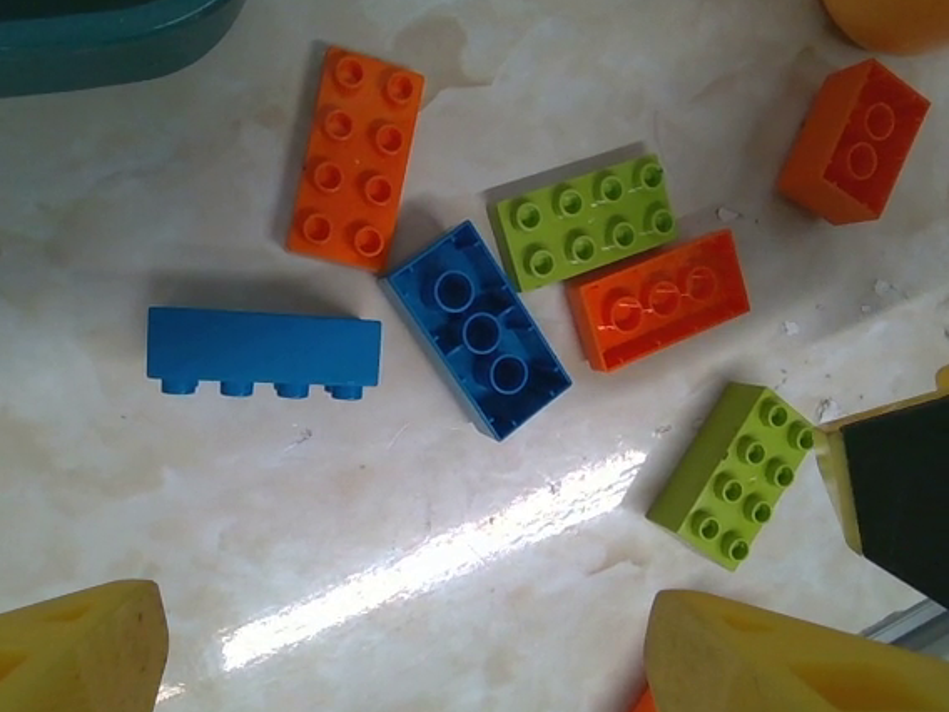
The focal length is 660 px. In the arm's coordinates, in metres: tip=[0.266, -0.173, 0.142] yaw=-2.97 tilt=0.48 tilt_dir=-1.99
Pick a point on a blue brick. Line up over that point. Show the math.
Blue brick: pixel (453, 293)
Going straight down, the gripper lands at: (300, 457)
Gap right in the picture ≈ 0.046 m
Gap up in the picture ≈ 0.054 m
Picture right, in the arm's axes = (cos(yaw), sin(yaw)) = (cos(-2.97), sin(-2.97)) = (-0.985, -0.171)
Picture up, in the arm's axes = (-sin(yaw), cos(yaw)) = (0.171, -0.985)
Move = gap right × picture right + gap up × picture up = 0.046 × (-0.985, -0.171) + 0.054 × (0.171, -0.985) = (-0.036, -0.061) m
Target = tip + move = (0.266, -0.173) + (-0.036, -0.061) = (0.230, -0.234) m
Distance to move = √((-0.036)² + (-0.061)²) = 0.071 m
Lined up before the move (within 0.02 m)? 0.071 ≥ 0.02, so no
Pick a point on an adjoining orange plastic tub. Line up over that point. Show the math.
Adjoining orange plastic tub: pixel (894, 12)
Going straight down, the gripper lands at: (300, 457)
Gap right in the picture ≈ 0.202 m
Gap up in the picture ≈ 0.154 m
Picture right, in the arm's axes = (cos(yaw), sin(yaw)) = (cos(-2.97), sin(-2.97)) = (-0.985, -0.171)
Picture up, in the arm's axes = (-sin(yaw), cos(yaw)) = (0.171, -0.985)
Move = gap right × picture right + gap up × picture up = 0.202 × (-0.985, -0.171) + 0.154 × (0.171, -0.985) = (-0.173, -0.186) m
Target = tip + move = (0.266, -0.173) + (-0.173, -0.186) = (0.093, -0.359) m
Distance to move = √((-0.173)² + (-0.186)²) = 0.254 m
Lined up before the move (within 0.02 m)? 0.254 ≥ 0.02, so no
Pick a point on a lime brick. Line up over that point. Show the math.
Lime brick: pixel (739, 465)
Going straight down, the gripper lands at: (300, 457)
Gap right in the picture ≈ 0.156 m
Gap up in the picture ≈ -0.007 m
Picture right, in the arm's axes = (cos(yaw), sin(yaw)) = (cos(-2.97), sin(-2.97)) = (-0.985, -0.171)
Picture up, in the arm's axes = (-sin(yaw), cos(yaw)) = (0.171, -0.985)
Move = gap right × picture right + gap up × picture up = 0.156 × (-0.985, -0.171) + (-0.007) × (0.171, -0.985) = (-0.155, -0.020) m
Target = tip + move = (0.266, -0.173) + (-0.155, -0.020) = (0.111, -0.193) m
Distance to move = √((-0.155)² + (-0.020)²) = 0.156 m
Lined up before the move (within 0.02 m)? 0.156 ≥ 0.02, so no
